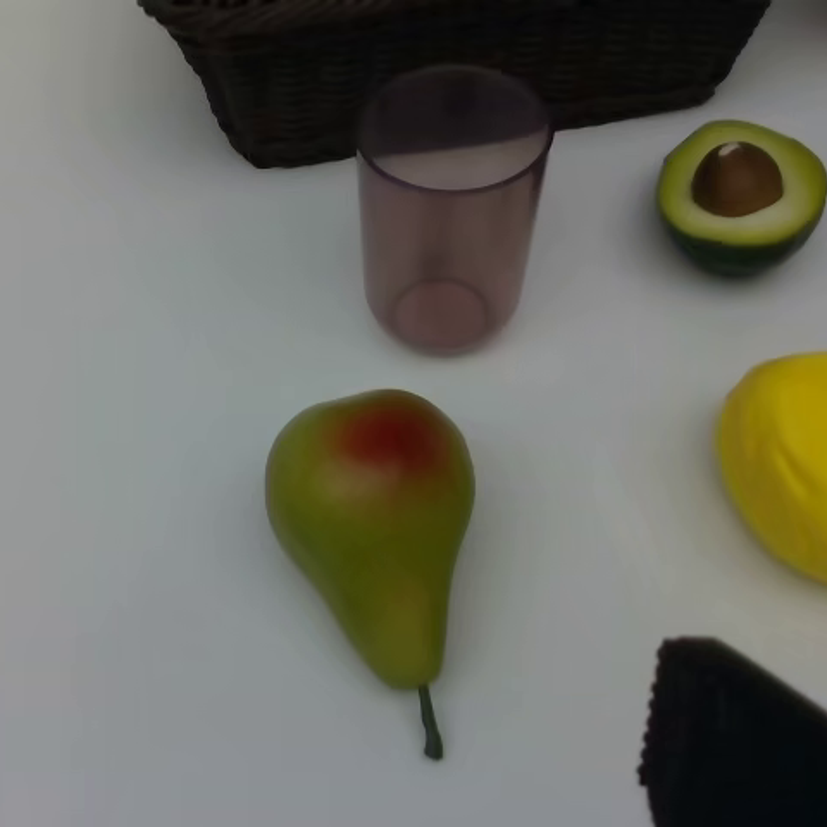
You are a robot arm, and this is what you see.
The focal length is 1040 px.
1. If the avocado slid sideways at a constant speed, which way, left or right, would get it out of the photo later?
left
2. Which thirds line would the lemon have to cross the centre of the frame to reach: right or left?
left
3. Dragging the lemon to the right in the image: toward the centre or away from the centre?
away from the centre
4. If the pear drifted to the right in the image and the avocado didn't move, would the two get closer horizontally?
yes
